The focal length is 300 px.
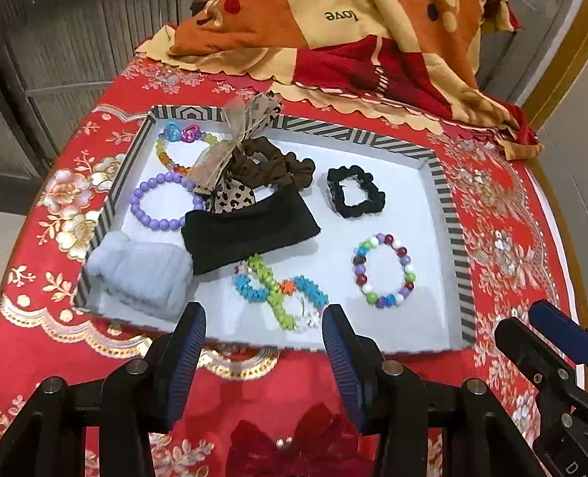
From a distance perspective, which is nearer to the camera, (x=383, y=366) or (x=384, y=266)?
(x=383, y=366)

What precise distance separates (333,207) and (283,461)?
23.0 centimetres

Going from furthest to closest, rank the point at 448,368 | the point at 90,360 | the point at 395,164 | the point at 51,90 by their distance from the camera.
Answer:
the point at 51,90
the point at 395,164
the point at 448,368
the point at 90,360

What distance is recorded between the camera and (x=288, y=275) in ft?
0.820

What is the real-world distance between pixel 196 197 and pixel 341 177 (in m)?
0.151

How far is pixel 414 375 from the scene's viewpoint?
76mm

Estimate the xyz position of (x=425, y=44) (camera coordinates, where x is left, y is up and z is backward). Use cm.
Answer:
(-23.0, 32.3, -38.7)

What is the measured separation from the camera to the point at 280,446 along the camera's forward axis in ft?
0.604

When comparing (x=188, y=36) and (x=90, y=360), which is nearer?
(x=90, y=360)

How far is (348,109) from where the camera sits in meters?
0.382

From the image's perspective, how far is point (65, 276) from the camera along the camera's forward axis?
0.680 feet

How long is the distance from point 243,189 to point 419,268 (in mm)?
191

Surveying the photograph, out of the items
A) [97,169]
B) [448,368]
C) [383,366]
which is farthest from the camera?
[97,169]

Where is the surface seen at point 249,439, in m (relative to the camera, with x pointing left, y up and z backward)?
(0.027, -0.139, -0.169)

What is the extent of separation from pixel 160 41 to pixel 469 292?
563 mm

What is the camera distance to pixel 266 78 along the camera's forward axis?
380 mm

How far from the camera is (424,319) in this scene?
25.5cm

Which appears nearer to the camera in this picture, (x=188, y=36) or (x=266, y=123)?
(x=266, y=123)

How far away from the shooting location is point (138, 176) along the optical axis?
10.41 inches

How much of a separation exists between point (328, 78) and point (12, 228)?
150.8 centimetres

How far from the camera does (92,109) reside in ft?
0.948

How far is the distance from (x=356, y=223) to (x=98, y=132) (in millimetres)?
313

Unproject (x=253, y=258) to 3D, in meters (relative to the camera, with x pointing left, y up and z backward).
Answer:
(0.032, -0.016, -0.239)
